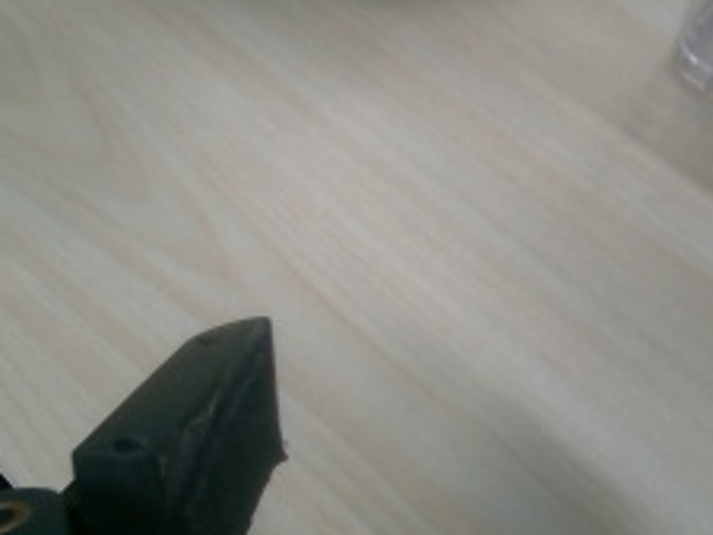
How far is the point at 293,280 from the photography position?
162 mm

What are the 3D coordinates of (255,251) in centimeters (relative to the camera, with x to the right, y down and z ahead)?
(-2.3, -0.3, 16.7)

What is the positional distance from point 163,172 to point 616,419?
12.3cm

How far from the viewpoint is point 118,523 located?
66 mm

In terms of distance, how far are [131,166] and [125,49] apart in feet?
0.126

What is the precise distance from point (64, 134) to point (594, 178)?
134 mm

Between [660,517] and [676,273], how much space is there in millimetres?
56

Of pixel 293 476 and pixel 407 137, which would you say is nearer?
pixel 293 476

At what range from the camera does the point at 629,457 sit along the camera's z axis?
0.444ft

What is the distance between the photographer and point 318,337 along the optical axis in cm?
15.5

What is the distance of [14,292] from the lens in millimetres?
169

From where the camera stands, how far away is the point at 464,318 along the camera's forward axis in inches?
6.04

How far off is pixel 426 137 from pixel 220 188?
0.172 feet

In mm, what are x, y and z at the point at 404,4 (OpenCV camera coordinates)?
(14, -73, 196)

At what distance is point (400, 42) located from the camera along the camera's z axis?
0.190 m

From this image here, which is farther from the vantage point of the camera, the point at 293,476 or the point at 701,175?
the point at 701,175

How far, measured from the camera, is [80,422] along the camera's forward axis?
0.501 ft

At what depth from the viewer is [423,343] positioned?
0.499 feet

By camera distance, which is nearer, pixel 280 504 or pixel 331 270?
pixel 280 504

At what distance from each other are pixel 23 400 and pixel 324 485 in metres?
0.068

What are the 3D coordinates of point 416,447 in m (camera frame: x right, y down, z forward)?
(0.013, 0.038, 0.142)
